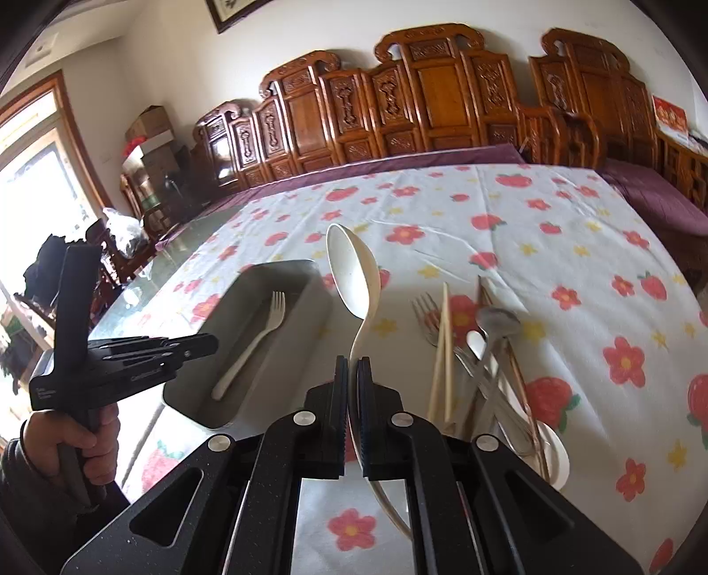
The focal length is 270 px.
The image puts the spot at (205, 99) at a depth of 128.8 cm.
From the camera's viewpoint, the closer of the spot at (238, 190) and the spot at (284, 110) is the spot at (284, 110).
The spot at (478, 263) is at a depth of 29.7 cm.
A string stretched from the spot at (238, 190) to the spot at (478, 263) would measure 172.2 cm.
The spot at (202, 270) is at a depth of 52.8 cm.
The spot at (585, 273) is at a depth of 22.9 cm.
